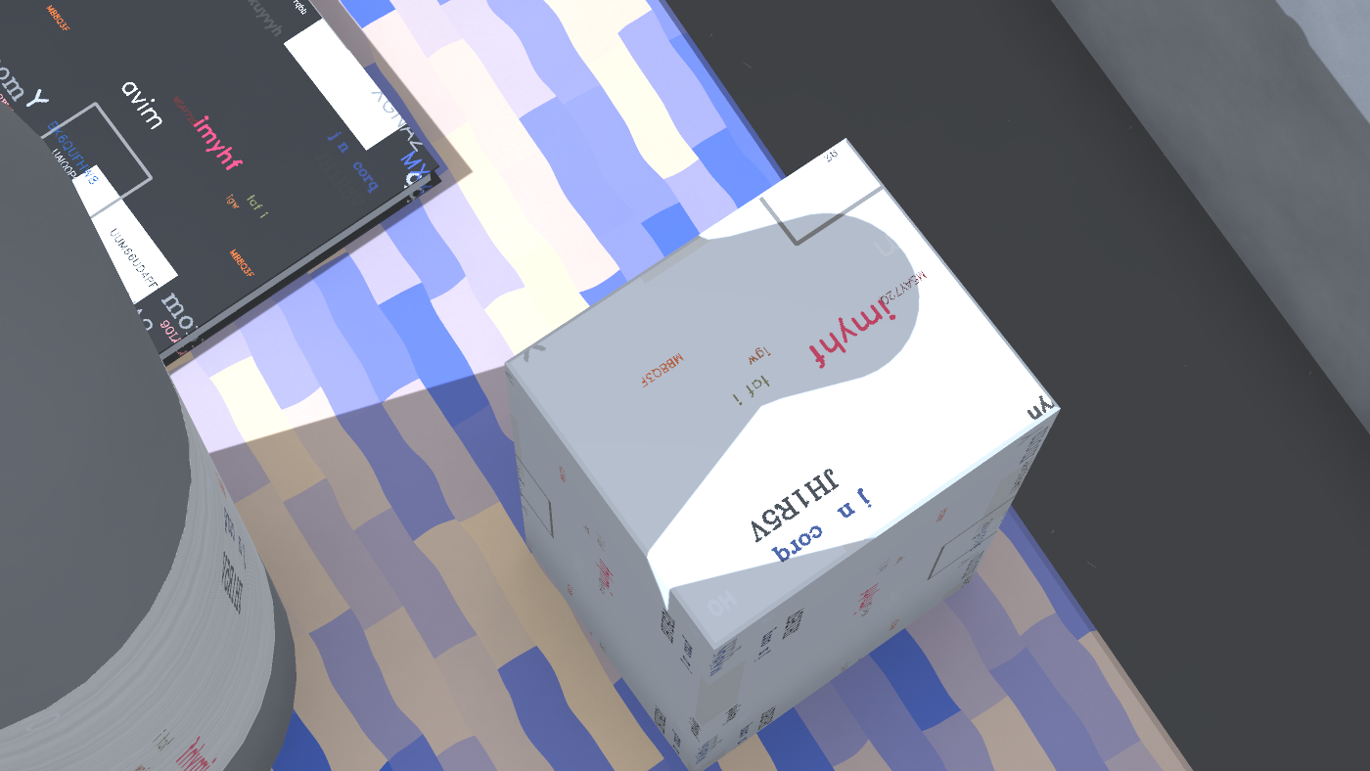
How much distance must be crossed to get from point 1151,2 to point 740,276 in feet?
2.581

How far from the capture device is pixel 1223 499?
124.7 centimetres

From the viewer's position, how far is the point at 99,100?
2.035ft

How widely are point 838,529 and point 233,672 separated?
125mm

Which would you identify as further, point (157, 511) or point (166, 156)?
point (166, 156)

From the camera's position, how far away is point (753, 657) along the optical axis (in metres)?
0.495

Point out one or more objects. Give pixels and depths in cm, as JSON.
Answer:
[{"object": "box", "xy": [770, 452], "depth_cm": 47.3}]

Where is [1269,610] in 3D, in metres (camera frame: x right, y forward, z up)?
(0.273, 1.231, -0.105)

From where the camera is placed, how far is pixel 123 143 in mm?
617

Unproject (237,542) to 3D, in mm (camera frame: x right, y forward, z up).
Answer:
(-85, 498, -30)

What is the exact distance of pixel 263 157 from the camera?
61.7cm

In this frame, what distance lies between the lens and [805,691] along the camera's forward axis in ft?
1.900

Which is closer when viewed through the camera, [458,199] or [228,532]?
[228,532]

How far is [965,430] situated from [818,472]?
2.8 centimetres

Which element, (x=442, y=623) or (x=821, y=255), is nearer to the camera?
(x=821, y=255)

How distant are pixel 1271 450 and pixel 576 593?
74.8cm

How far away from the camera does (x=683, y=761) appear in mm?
581

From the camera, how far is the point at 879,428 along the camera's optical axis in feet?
1.557
